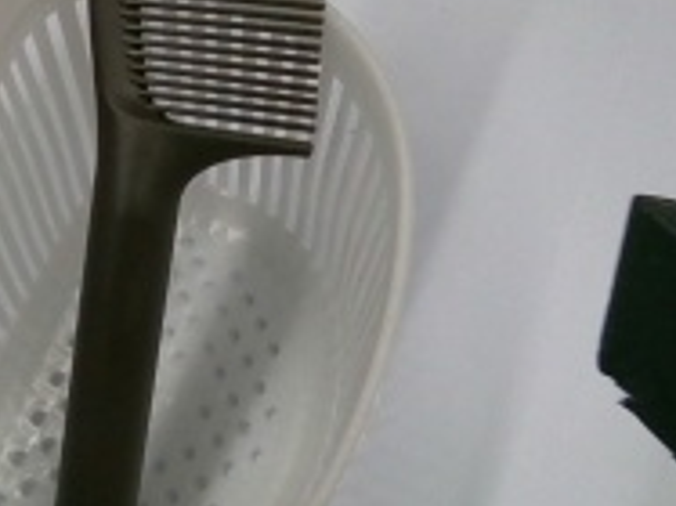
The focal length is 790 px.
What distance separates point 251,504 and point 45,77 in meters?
0.116

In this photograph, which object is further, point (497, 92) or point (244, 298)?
point (497, 92)

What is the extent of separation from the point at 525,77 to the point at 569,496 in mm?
135

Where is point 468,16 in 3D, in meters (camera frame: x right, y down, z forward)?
(0.044, -0.084, 0.287)

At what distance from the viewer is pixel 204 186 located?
22.6 centimetres

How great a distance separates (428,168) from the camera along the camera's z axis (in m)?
0.255

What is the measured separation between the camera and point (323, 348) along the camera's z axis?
21.5 centimetres

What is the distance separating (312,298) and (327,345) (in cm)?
1.3

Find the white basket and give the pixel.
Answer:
(359, 153)

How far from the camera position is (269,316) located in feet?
0.715

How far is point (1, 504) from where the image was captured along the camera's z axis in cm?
18.6

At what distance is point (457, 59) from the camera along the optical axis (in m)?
0.277

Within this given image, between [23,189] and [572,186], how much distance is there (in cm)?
16.5

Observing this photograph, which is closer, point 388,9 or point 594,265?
point 594,265

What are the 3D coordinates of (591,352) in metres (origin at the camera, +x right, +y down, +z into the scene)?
(0.067, 0.027, 0.232)

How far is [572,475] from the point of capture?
21.5cm

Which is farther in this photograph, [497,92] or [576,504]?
[497,92]

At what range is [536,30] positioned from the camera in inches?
11.27
